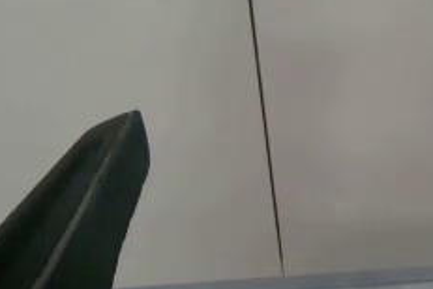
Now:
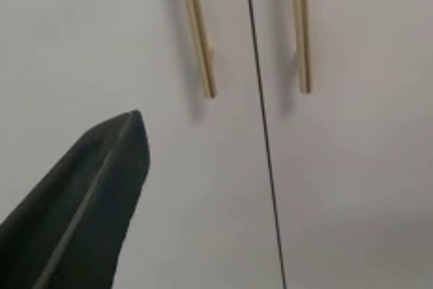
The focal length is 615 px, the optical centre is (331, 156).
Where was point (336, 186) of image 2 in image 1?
[333, 73]
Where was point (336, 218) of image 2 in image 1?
[333, 117]
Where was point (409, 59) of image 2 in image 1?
out of view
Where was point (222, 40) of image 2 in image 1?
out of view
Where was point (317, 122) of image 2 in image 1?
out of view
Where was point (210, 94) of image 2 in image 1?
out of view
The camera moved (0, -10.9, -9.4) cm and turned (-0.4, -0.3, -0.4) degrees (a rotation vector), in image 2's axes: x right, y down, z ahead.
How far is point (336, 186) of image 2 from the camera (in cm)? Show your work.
In image 1: (333, 73)
Lens distortion: small
With the camera's turn undone = (333, 73) rotated by (0.4, 0.3, 0.4) degrees = (337, 69)
Disparity in y = 69 - 186 = -117 px
Pixels from centre = 69 - 156 = -87 px
Depth = (focal length * move down - pixels from centre * move ahead) / disparity = (615 * (-10.9) - (-87) * (-9.4)) / (-117) = (-6703.5 - 817.8) / (-117) = -7521.3 / (-117) = 64.3 cm
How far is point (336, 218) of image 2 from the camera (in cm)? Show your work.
In image 1: (333, 117)
Lens distortion: small
With the camera's turn undone = (333, 117) rotated by (0.4, 0.3, 0.4) degrees = (337, 113)
Disparity in y = 113 - 218 = -105 px
Pixels from centre = 113 - 156 = -43 px
Depth = (focal length * move down - pixels from centre * move ahead) / disparity = (615 * (-10.9) - (-43) * (-9.4)) / (-105) = (-6703.5 - 404.2) / (-105) = -7107.7 / (-105) = 67.7 cm
